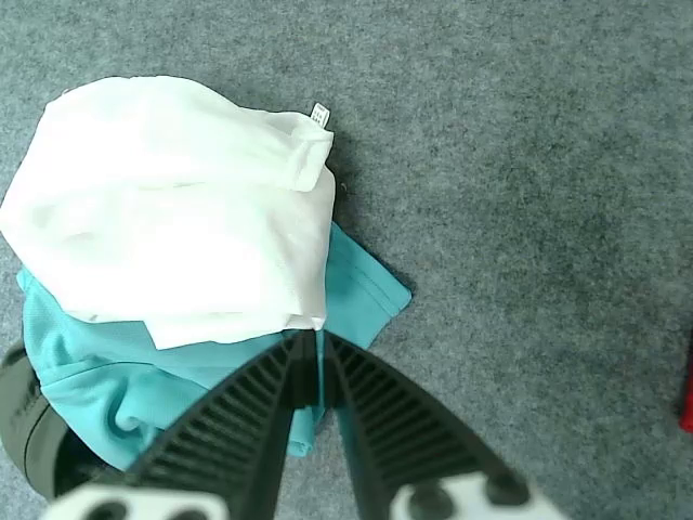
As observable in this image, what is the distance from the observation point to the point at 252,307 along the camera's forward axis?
0.683 ft

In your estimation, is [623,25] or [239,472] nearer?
[239,472]

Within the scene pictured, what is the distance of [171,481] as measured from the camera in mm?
83

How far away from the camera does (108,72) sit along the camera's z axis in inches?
11.12

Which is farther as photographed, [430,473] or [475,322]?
[475,322]

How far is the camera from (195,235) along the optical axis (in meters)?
0.212

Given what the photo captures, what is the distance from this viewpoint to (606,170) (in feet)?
0.873

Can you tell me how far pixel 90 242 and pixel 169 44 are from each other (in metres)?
0.130

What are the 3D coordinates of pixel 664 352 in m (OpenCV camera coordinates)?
(0.177, 0.053, 0.270)

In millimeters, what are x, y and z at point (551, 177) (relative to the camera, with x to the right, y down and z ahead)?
(115, -43, 268)

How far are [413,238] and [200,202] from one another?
0.386 feet

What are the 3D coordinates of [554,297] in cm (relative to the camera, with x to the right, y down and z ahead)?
(11.8, 2.3, 27.1)

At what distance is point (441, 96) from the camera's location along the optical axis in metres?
0.271

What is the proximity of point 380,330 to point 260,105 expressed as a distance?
14.2cm

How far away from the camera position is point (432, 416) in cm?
10.1

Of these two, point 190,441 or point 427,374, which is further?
point 427,374

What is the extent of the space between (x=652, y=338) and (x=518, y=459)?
0.098 m

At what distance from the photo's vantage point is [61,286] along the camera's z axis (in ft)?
0.719

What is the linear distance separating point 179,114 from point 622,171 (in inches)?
8.97

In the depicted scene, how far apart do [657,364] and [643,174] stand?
10.3cm

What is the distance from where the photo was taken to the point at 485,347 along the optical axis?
10.75 inches
